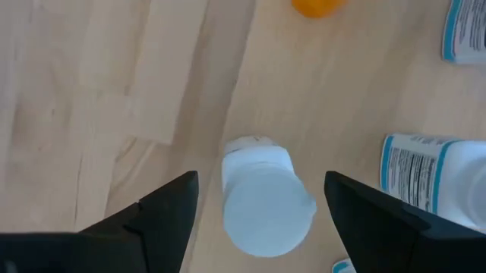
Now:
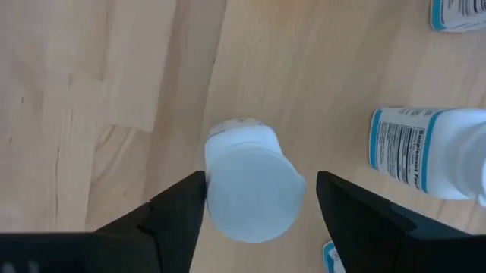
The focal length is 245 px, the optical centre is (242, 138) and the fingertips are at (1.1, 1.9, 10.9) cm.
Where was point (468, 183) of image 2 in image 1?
[480, 213]
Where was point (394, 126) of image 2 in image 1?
[406, 152]
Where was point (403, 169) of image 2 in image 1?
[414, 195]
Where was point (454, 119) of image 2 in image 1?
[465, 150]
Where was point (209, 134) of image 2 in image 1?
[225, 151]
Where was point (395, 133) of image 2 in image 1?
[406, 160]
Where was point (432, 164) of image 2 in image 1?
[443, 192]
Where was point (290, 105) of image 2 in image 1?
[304, 128]
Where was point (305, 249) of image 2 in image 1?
[315, 267]
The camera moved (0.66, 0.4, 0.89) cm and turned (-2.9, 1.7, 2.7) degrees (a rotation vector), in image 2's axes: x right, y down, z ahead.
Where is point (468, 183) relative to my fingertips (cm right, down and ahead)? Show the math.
Match in image 1: (480, 213)
Lens distortion: small
With the camera's turn undone = (480, 213) rotated by (2.9, -1.7, -2.7) degrees = (466, 187)
Parallax in y = 187 - 183 = 4 px, too small to triangulate
Depth by eye ≈ 11.5 cm
Right of the camera ≈ 10.8 cm
Down from the camera ≈ 2.1 cm
Offset = (right, down, depth) - fingertips = (10.8, 2.1, 11.5) - (1.1, 1.9, 10.9) = (9.7, 0.2, 0.6) cm
Is that point where the fingertips would close? no
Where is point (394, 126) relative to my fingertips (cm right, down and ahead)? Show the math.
Match in image 1: (406, 152)
Lens distortion: small
With the camera's turn undone = (406, 152) rotated by (2.9, -1.7, -2.7) degrees = (396, 132)
Parallax in y = 132 - 126 = 6 px, too small to triangulate
Depth by eye ≈ 16.0 cm
Right of the camera = (x - centre x) * depth / focal length = (394 - 242) * 16.0 / 245 = 9.9 cm
Down from the camera = (y - centre y) * depth / focal length = (126 - 138) * 16.0 / 245 = -0.8 cm
Offset = (right, down, depth) - fingertips = (9.9, -0.8, 16.0) - (1.1, 1.9, 10.9) = (8.8, -2.7, 5.1) cm
Is that point where the fingertips would close? no
